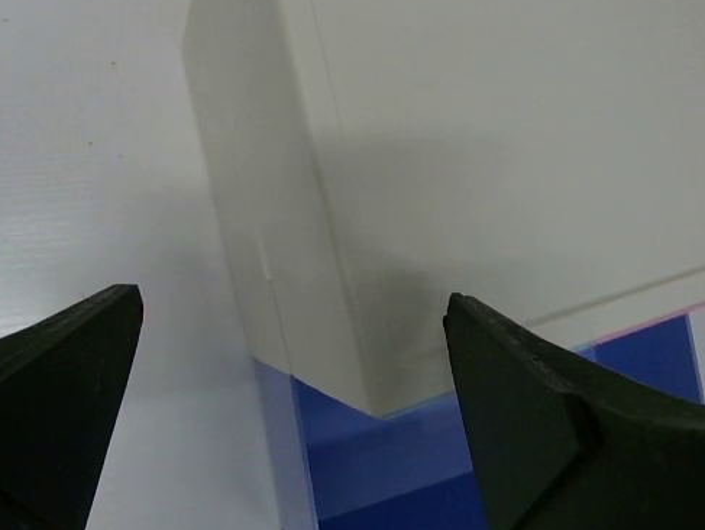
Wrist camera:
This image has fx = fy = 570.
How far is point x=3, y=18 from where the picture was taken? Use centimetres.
26

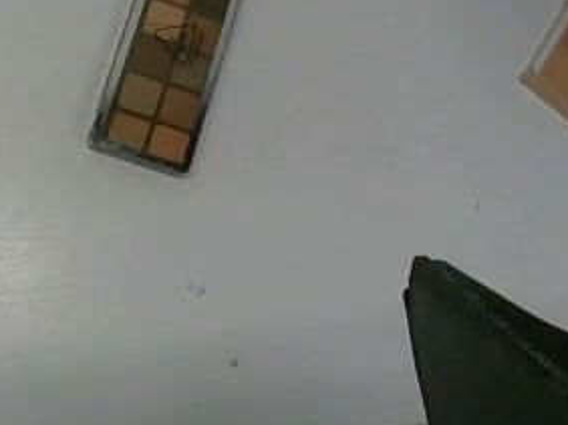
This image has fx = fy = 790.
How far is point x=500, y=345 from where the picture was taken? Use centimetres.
10

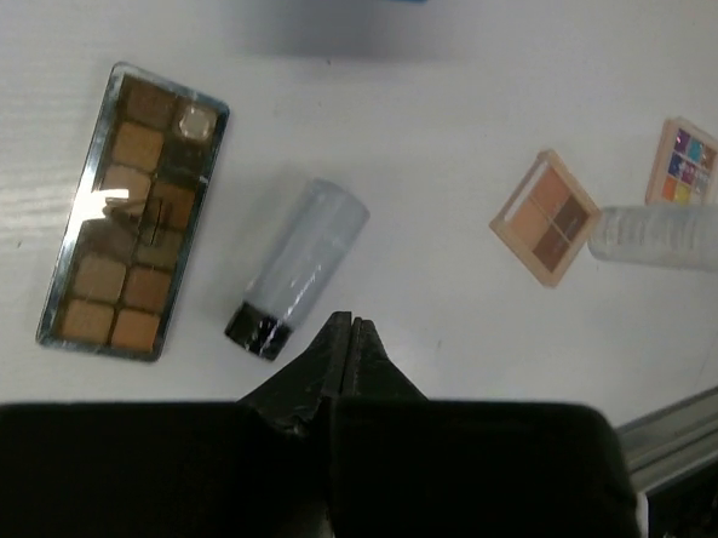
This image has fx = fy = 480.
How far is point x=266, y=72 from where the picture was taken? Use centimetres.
24

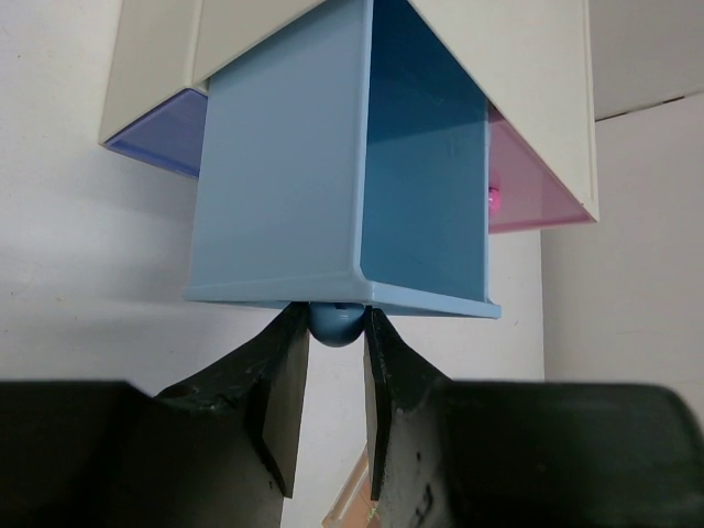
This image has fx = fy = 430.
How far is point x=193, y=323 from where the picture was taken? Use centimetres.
23

